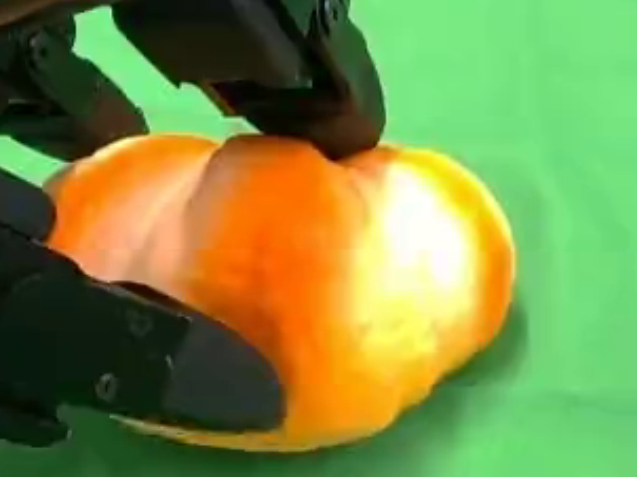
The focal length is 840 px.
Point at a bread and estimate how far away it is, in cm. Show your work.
Pixel: (351, 277)
Opposite edges: (275, 453), (286, 140)
Span in the image = √((286 − 275)² + (453 − 140)²) = 313 px
Actual span ≈ 5.3 cm
Distance from the camera = focal length × actual span ÷ span in the image = 840 × 5.3 ÷ 313 = 14.2 cm
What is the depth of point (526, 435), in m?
0.155
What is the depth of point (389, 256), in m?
0.139
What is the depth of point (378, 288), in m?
0.136
